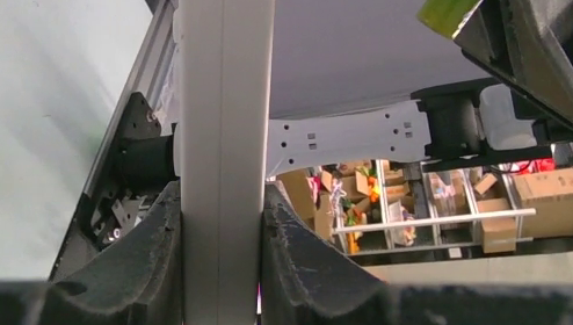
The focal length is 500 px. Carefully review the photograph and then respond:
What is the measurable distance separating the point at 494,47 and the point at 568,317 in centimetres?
14.0

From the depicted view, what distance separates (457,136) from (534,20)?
0.428 meters

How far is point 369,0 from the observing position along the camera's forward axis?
0.724 m

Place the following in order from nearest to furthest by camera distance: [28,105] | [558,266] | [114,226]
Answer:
[28,105]
[114,226]
[558,266]

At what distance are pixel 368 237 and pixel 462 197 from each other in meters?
0.816

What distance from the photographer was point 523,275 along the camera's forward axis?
13.540 ft

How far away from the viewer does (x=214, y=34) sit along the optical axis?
0.097 meters

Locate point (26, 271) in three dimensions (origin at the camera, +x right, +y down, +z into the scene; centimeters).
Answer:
(-21.2, 8.8, 38.9)

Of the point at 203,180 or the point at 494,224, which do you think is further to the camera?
the point at 494,224

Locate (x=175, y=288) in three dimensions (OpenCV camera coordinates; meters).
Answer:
(-0.023, 0.026, 0.103)

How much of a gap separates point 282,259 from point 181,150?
1.33 inches

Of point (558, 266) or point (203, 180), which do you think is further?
point (558, 266)

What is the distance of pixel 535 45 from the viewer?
5.07 inches

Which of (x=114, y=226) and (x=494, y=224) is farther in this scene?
(x=494, y=224)

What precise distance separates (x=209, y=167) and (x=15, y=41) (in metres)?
0.383

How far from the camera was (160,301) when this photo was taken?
0.271ft

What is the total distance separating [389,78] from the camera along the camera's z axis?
829 mm

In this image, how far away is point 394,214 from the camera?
14.184ft

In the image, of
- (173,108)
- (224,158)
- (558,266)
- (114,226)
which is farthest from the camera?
(558,266)

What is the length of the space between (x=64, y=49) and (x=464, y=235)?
4.157 m

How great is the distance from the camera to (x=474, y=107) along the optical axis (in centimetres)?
53.5

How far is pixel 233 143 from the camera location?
107mm

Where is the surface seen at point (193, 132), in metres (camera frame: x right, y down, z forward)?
(-0.020, -0.006, 0.105)
